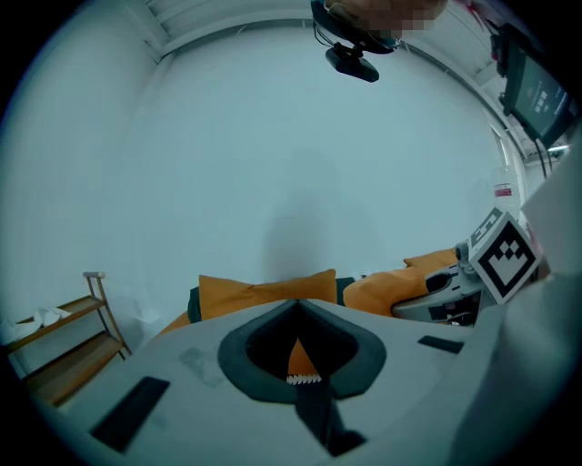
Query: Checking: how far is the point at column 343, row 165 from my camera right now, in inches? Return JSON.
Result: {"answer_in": 21.9}
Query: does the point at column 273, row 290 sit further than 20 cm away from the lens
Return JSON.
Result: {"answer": true}
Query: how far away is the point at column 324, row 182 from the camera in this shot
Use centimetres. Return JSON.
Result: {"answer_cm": 55.8}
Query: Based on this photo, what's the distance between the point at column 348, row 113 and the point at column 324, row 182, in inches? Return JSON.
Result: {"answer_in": 16.6}
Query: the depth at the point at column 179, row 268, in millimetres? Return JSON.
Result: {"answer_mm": 544}
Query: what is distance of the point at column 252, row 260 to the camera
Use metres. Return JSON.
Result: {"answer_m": 0.561}
